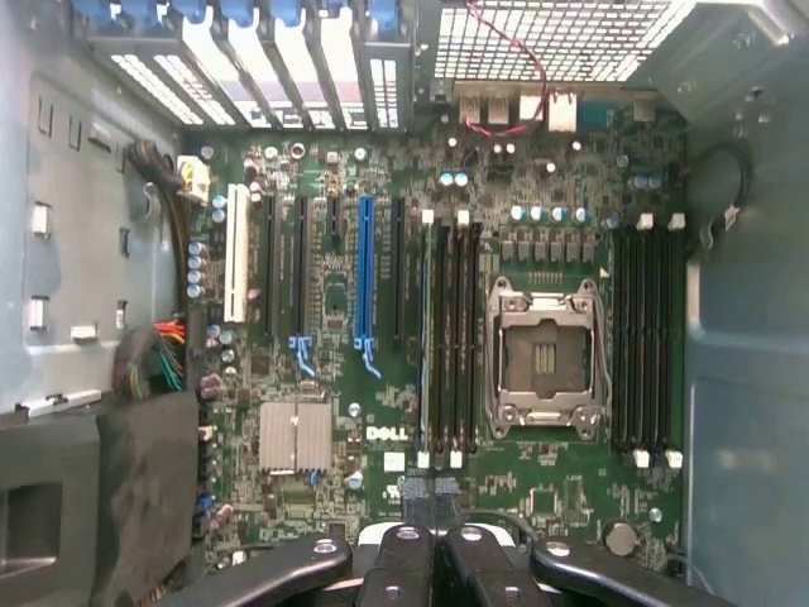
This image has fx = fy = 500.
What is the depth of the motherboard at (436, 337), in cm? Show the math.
Physical span ≈ 30.5 cm
Opposite edges: (207, 337), (681, 337)
Apparent span = 681 − 207 = 474 px
Depth = focal length × physical span ÷ apparent span = 500 × 30.5 ÷ 474 = 32.2 cm
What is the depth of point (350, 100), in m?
0.278
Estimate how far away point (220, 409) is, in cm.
32.1
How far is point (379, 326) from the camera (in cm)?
32.2
